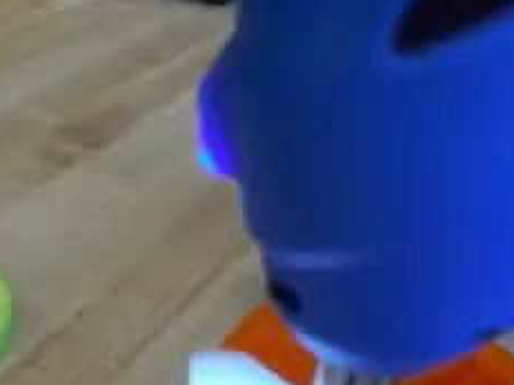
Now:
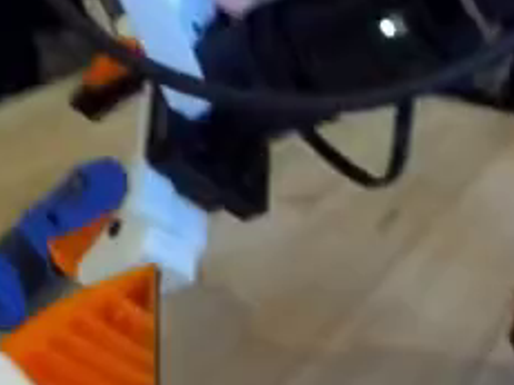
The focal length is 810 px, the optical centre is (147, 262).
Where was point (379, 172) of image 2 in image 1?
hidden
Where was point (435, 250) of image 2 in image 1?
hidden
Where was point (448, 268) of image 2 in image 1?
hidden
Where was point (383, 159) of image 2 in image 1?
hidden
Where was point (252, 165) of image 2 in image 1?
moved
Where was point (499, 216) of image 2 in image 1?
hidden
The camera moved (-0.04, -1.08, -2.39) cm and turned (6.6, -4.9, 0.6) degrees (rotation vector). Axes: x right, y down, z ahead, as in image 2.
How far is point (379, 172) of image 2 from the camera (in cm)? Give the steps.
Match in image 1: hidden, so can't triangulate
Estimated depth: about 75.3 cm
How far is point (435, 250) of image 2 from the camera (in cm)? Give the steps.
Match in image 1: hidden, so can't triangulate
Estimated depth: about 63.7 cm
